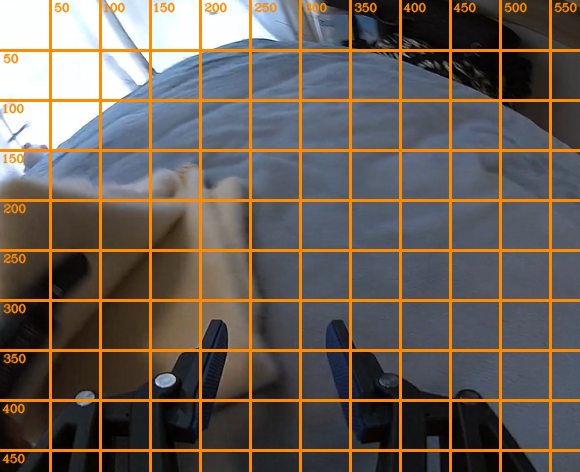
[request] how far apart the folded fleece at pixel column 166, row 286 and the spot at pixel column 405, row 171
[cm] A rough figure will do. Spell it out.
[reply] Twenty-five centimetres
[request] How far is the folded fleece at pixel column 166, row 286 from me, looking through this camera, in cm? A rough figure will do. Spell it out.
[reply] Twenty centimetres
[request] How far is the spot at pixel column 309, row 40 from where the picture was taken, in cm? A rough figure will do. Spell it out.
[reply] One hundred six centimetres
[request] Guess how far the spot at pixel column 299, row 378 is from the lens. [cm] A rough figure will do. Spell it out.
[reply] Sixteen centimetres
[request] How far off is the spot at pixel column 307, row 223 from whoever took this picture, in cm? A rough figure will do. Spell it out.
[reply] Twenty-five centimetres
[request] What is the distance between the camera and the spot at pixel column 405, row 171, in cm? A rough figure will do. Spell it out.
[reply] Twenty-six centimetres
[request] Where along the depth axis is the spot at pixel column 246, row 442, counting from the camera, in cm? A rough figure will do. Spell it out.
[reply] Fourteen centimetres
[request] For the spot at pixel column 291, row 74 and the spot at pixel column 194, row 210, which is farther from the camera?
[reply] The spot at pixel column 291, row 74
